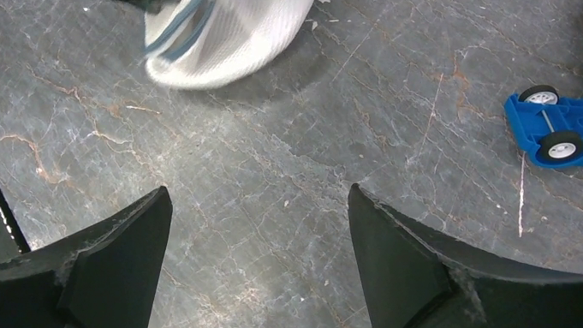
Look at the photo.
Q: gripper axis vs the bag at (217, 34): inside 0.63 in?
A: no
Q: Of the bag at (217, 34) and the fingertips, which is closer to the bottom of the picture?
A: the fingertips
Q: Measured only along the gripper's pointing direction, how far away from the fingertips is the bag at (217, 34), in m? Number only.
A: 0.149
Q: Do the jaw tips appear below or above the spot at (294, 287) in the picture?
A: above
